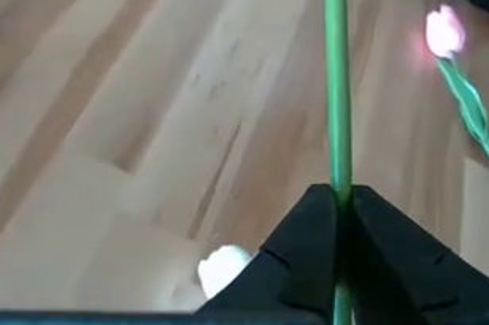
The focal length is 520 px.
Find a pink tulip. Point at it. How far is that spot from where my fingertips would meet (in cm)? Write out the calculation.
Where the fingertips would meet: pixel (343, 213), depth ≈ 11.0 cm
Pink tulip: pixel (445, 32), depth ≈ 45.3 cm
Ahead = object depth − fingertip depth = 45.3 − 11.0 = 34.3 cm
Right of the fingertips ≈ 12.2 cm
Down from the fingertips ≈ -9.9 cm
Straight-line distance = √(ahead² + right² + down²) = √(34.3² + 12.2² + (-9.9)²) = 37.7 cm
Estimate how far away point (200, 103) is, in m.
0.339
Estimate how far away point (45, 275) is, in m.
0.251
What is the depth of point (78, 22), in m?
0.333
